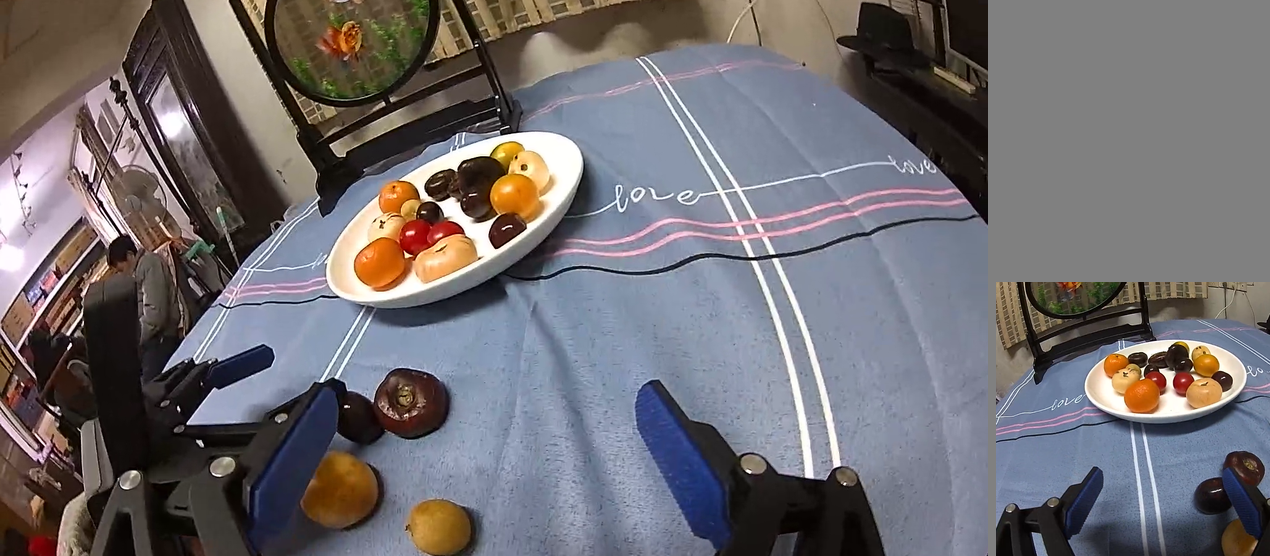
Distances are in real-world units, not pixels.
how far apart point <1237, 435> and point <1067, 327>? 47.8 centimetres.
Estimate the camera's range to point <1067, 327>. 39.8 centimetres.
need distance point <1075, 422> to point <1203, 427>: 17.0 centimetres.
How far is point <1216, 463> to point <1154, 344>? 28.5 centimetres.
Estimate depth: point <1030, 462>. 18.7 centimetres.
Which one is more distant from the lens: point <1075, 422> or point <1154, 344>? Point <1154, 344>.
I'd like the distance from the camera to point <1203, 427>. 18.1 centimetres.
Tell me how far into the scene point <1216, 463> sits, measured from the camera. 14.6 centimetres.
